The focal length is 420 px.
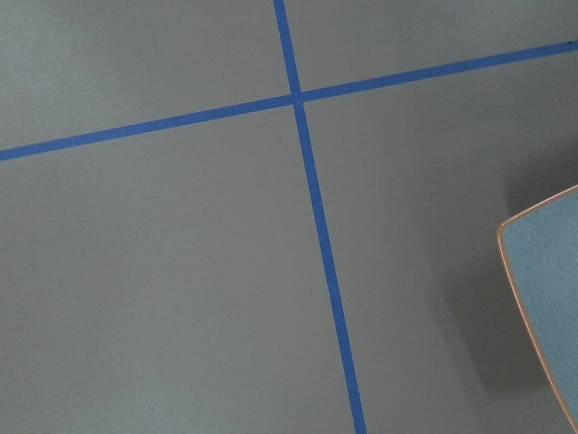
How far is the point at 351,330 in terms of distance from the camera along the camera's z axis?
390 mm

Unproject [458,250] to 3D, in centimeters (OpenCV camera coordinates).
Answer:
(15.8, 2.9, 39.1)

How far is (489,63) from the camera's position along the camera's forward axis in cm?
39.9

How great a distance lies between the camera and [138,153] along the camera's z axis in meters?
0.402

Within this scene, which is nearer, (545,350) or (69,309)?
(545,350)

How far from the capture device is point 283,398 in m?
0.389

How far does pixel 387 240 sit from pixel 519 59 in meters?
0.215

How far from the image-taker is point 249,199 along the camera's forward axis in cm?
39.8

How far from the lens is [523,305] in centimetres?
33.2

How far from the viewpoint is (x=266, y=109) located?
1.318ft

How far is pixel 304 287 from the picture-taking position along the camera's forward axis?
15.48 inches

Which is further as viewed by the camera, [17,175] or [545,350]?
[17,175]

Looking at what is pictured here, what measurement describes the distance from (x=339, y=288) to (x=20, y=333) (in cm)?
30.5

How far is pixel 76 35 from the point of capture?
0.408 metres

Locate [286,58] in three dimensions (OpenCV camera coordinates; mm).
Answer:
(-2, -154, 404)

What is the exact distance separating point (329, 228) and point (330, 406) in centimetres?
16.5

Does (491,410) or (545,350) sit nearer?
(545,350)

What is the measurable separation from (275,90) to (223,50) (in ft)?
0.210

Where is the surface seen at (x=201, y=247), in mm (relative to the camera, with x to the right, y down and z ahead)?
(-83, 27, 397)

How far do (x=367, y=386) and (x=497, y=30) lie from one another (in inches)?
14.14

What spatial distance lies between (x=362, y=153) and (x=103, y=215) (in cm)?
25.4
